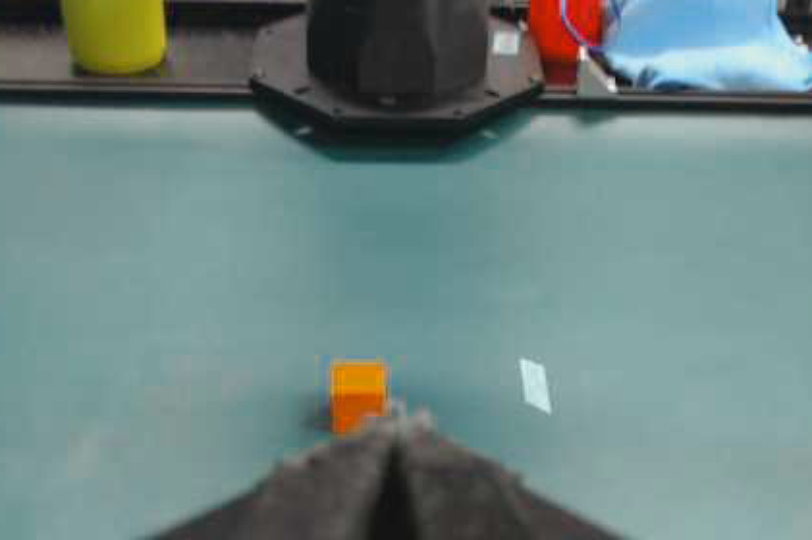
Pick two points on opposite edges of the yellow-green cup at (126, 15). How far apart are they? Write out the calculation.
Actual size ≈ 7.9 cm
Opposite edges: (62, 15), (164, 15)
Size in pixels = 164 − 62 = 102 px
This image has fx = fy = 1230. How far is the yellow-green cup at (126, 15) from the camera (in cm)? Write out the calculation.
Distance = focal length × actual size / size in pixels = 1230 × 7.9 / 102 = 95.3 cm
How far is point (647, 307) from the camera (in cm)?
69.7
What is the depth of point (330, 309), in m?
0.69
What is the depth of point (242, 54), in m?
1.03
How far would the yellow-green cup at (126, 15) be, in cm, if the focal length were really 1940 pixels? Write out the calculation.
Distance = focal length × actual size / size in pixels = 1940 × 7.9 / 102 = 150.3 cm
